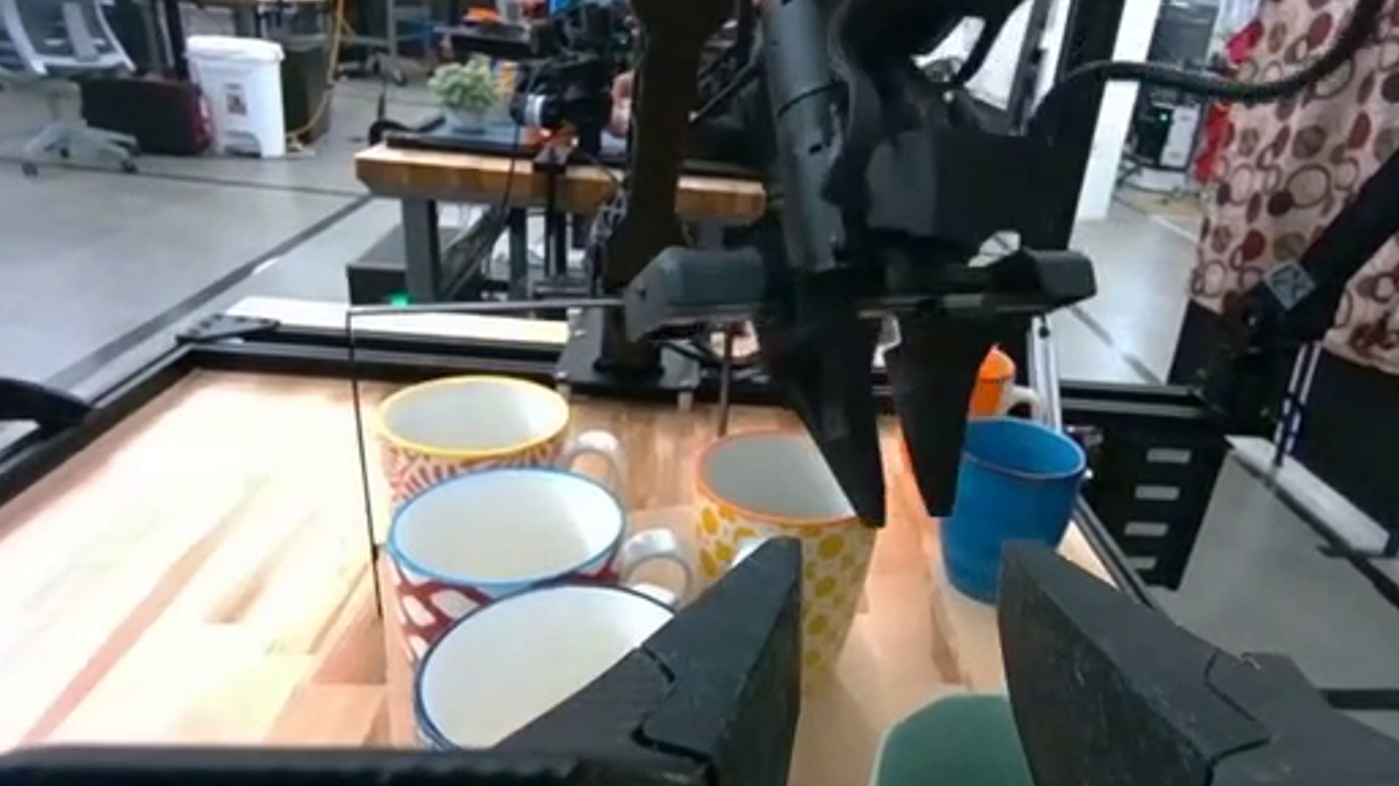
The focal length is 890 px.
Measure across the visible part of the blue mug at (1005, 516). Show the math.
Actual span ≈ 12.4 cm
Endpoints: (982, 600), (1033, 423)
Span in pixels = √((1033 − 982)² + (600 − 423)²) = 184 px
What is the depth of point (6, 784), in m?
0.03
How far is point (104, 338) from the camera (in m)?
2.87
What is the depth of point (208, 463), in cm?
62.2
